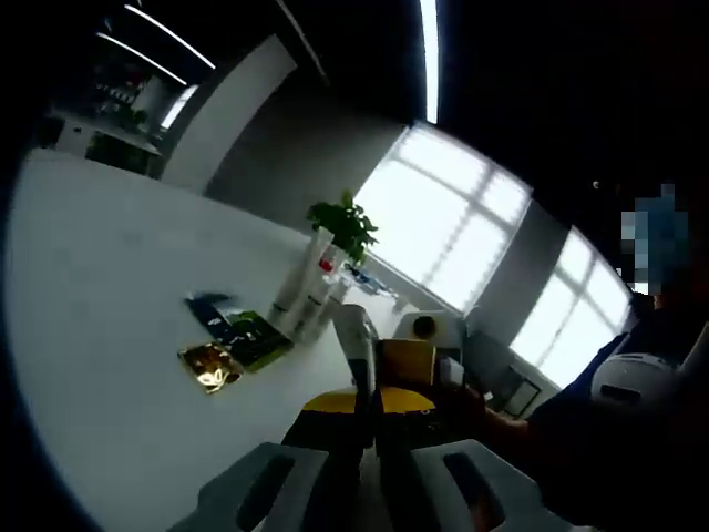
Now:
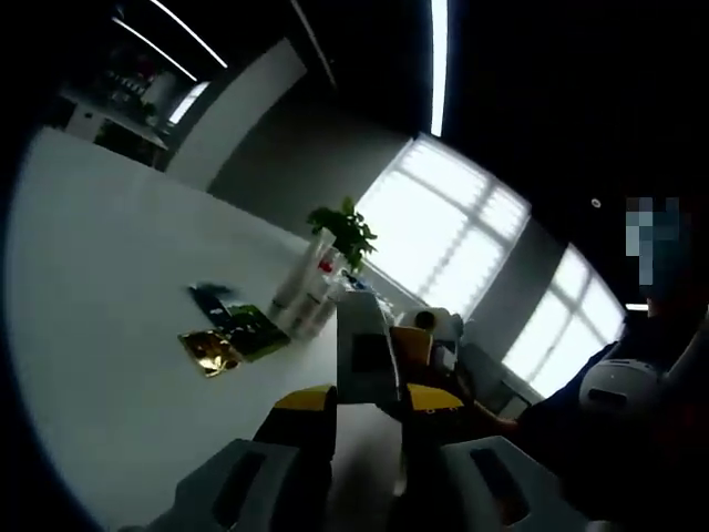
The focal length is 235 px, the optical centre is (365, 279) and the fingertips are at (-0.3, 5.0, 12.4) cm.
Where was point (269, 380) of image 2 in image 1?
[276, 388]
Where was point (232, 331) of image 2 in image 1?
[231, 342]
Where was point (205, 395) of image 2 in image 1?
[206, 411]
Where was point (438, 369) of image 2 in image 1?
[444, 385]
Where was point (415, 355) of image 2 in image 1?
[415, 374]
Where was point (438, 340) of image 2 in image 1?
[441, 350]
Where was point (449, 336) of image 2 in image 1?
[453, 343]
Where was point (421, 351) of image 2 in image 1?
[422, 367]
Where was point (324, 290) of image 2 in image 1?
[325, 291]
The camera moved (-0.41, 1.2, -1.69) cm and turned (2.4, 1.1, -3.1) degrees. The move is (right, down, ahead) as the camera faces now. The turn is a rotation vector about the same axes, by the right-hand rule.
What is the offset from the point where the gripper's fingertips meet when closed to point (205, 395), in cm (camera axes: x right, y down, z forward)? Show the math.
In image 1: (206, 411)
Lens distortion: too large to triangulate
Depth ≈ 16.2 cm
Right of the camera ≈ -15.0 cm
Down from the camera ≈ 10.8 cm
From the fingertips = (right, down, depth) − fingertips = (-15.0, 10.8, 16.2) − (-0.3, 5.0, 12.4) = (-14.7, 5.8, 3.8) cm
Between the fingers? no
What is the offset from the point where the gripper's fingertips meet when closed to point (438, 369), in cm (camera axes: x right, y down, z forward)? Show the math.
In image 1: (444, 385)
Lens distortion: too large to triangulate
Depth ≈ 19.2 cm
Right of the camera ≈ 6.5 cm
Down from the camera ≈ 8.0 cm
From the fingertips = (right, down, depth) − fingertips = (6.5, 8.0, 19.2) − (-0.3, 5.0, 12.4) = (6.8, 3.0, 6.8) cm
Between the fingers? no
